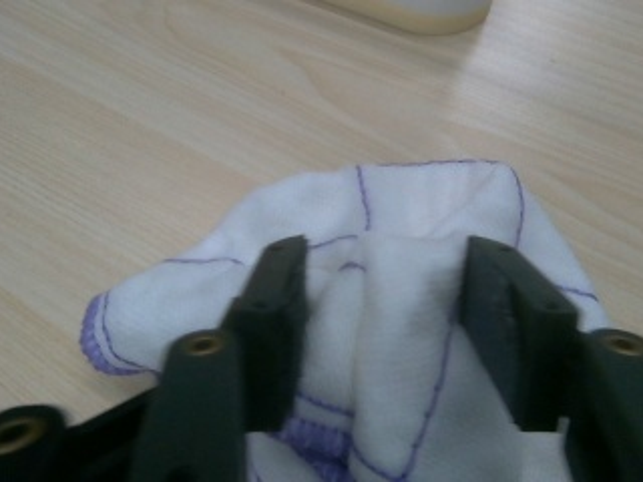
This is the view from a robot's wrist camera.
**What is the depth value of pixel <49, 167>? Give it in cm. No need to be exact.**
18 cm.

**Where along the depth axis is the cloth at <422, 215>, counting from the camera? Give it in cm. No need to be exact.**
13 cm.

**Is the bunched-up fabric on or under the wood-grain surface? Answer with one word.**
On

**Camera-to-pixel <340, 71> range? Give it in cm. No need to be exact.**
20 cm.

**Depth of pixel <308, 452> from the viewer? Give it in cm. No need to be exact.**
10 cm.

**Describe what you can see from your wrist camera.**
A crumpled white cloth with purple stitched lines and edging lies on a light wood-grain surface. The dark fingers of my gripper are on either side of a raised fold in it. At the top edge, part of a pale, rounded object is just in view.

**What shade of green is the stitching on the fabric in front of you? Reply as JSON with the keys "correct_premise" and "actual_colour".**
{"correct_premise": false, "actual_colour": "purple"}

